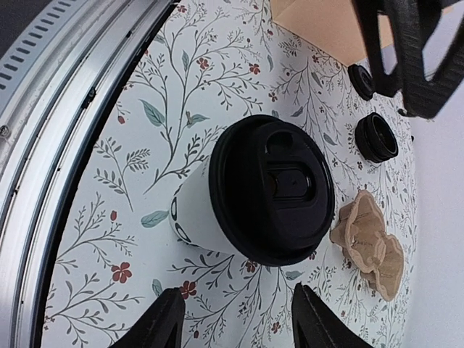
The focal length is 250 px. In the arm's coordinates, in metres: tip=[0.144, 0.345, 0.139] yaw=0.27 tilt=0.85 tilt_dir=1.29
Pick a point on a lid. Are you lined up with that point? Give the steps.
Lid: at (272, 199)
Where the gripper would land if lowered straight down: (161, 264)
Error right in the image ≈ 0.027 m
Error up in the image ≈ 0.044 m
Image right, in the arm's axes = (cos(yaw), sin(yaw)) = (cos(0.27), sin(0.27)) = (0.964, 0.267)
Image up, in the arm's axes = (-sin(yaw), cos(yaw)) = (-0.267, 0.964)
Move = error right · image right + error up · image up = 0.027 · (0.964, 0.267) + 0.044 · (-0.267, 0.964) = (0.014, 0.050) m
Target = tip + move = (0.144, 0.345) + (0.014, 0.050) = (0.158, 0.395) m
Distance to move = √(0.014² + 0.050²) = 0.052 m
Lined up (within 0.02 m)? 0.052 ≥ 0.02, so no
